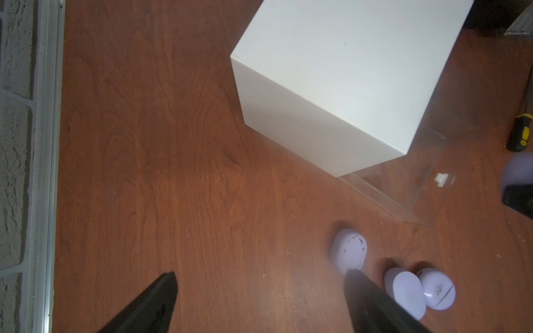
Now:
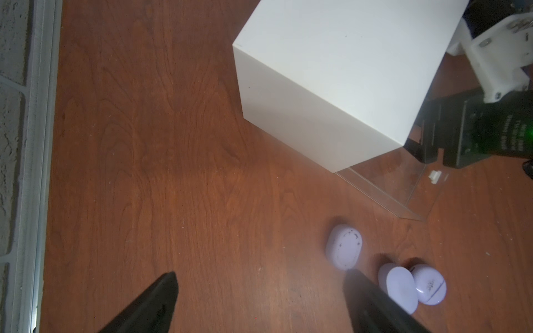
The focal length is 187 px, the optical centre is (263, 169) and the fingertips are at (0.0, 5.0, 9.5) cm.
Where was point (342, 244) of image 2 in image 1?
[347, 249]
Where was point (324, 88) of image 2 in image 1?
[323, 98]
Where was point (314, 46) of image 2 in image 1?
[313, 55]
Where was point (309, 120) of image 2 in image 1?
[310, 128]
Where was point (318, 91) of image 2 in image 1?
[318, 100]
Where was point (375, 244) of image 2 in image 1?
[380, 248]
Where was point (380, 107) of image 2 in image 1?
[381, 115]
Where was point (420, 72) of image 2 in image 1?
[422, 78]
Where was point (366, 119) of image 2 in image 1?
[366, 128]
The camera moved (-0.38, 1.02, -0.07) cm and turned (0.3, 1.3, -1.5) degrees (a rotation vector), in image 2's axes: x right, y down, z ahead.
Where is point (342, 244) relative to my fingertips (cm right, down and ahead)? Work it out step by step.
Match in image 1: (347, 249)
Lens distortion: small
Without the rotation = (347, 249) rotated by (-0.3, -1.3, 1.5) degrees = (340, 251)
Parallax in y = 251 - 244 = 7 px, too small to triangulate
Depth: about 25.7 cm
Right of the camera: about 11.0 cm
Down from the camera: about 9.7 cm
Offset = (right, down, depth) - fingertips = (11.0, 9.7, 25.7) - (0.0, 5.0, 9.5) = (11.0, 4.7, 16.2) cm
Would closing now pinch that exact spot? no
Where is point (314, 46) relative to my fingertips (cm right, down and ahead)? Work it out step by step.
Match in image 1: (313, 55)
Lens distortion: small, but non-square pixels can throw off triangulation
Depth: about 16.6 cm
Right of the camera: about 4.6 cm
Down from the camera: about -10.3 cm
Offset = (right, down, depth) - fingertips = (4.6, -10.3, 16.6) - (0.0, 5.0, 9.5) = (4.6, -15.3, 7.1) cm
Would closing now pinch that exact spot? no
